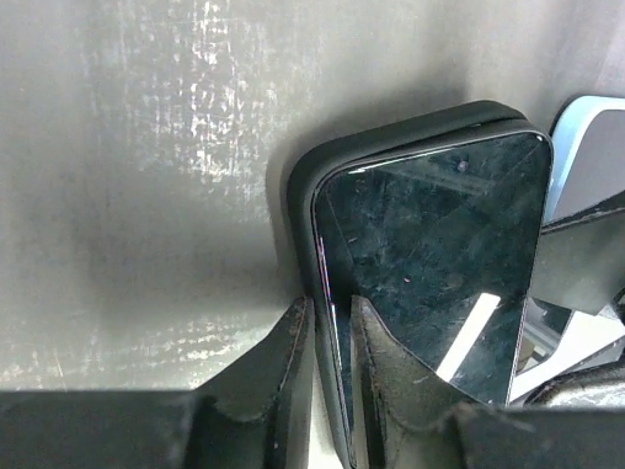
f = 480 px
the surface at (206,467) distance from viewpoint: 0.04 m
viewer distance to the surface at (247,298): 0.14 m
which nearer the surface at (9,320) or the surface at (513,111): the surface at (9,320)
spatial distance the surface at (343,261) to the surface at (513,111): 0.07 m
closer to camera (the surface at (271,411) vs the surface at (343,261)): the surface at (271,411)
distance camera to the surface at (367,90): 0.13 m
